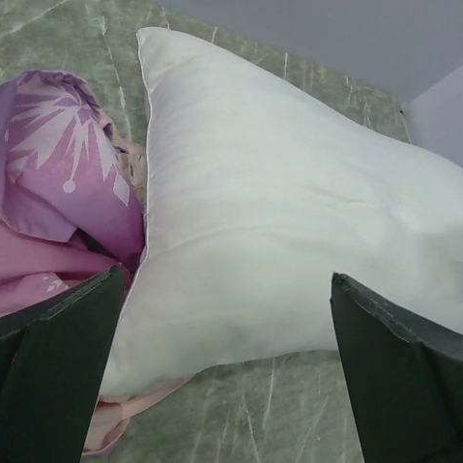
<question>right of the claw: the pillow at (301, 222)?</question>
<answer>yes</answer>
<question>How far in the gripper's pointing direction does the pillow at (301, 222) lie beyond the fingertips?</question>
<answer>~11.3 centimetres</answer>
